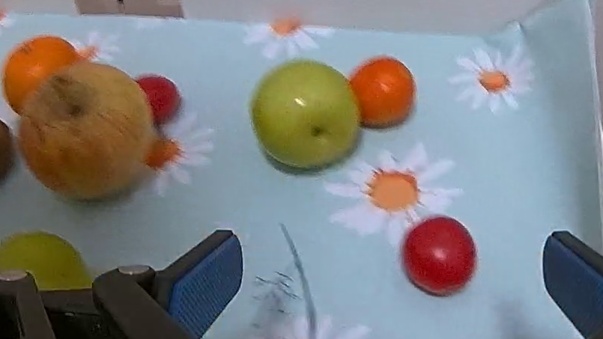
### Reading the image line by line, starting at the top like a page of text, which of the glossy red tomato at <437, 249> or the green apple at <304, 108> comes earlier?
the green apple

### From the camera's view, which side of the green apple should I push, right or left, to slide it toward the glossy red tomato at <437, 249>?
left

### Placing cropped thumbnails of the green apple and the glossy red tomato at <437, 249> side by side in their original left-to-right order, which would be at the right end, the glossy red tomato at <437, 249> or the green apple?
the glossy red tomato

